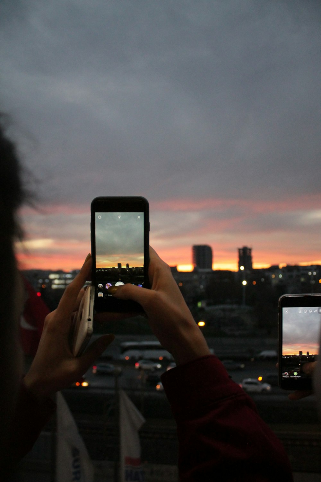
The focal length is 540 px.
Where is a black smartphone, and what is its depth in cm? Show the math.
Position in the image: (119, 249)
Opposite edges: (115, 311), (122, 197)
Apparent size = sqrt((122 - 115)^2 + (311 - 197)^2) = 114 px
Real size ≈ 14.0 cm
Depth = focal length * real size / apparent size = 540 * 14.0 / 114 = 66.3 cm
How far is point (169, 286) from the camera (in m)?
0.556
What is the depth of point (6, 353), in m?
0.437
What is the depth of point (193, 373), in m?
0.488
